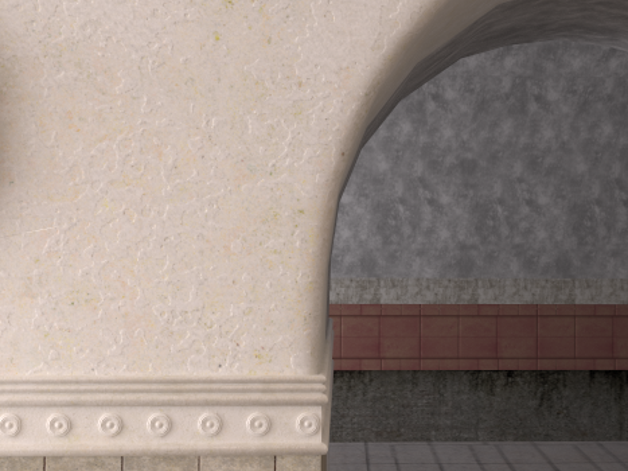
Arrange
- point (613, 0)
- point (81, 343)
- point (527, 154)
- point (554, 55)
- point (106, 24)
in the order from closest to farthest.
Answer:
1. point (106, 24)
2. point (81, 343)
3. point (613, 0)
4. point (554, 55)
5. point (527, 154)

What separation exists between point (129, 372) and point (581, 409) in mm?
8965

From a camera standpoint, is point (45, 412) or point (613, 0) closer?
point (45, 412)

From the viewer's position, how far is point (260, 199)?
3.91m

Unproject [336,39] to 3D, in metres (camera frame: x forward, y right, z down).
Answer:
(3.74, 0.07, -0.62)

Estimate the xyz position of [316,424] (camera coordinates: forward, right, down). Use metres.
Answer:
(3.97, 0.01, 0.62)

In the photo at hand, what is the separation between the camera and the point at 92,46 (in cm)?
378

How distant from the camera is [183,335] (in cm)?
398

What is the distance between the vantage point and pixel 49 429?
157 inches

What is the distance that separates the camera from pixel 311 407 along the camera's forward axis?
398cm

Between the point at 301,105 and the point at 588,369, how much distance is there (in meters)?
8.92

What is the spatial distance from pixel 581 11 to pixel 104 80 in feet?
10.2

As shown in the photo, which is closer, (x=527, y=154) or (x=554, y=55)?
(x=554, y=55)

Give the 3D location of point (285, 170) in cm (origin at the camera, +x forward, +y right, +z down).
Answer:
(389, -9, -21)

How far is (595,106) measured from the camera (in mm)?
11475

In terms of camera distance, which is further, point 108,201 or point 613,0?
point 613,0

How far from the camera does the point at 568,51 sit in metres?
11.0

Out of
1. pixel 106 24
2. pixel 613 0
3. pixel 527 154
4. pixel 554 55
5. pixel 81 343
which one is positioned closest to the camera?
pixel 106 24

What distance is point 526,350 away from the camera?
476 inches

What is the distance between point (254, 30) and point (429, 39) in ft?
3.69

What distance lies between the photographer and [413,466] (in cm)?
869

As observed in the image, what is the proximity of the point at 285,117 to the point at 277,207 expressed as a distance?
299 millimetres

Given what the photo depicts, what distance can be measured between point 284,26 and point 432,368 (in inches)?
344
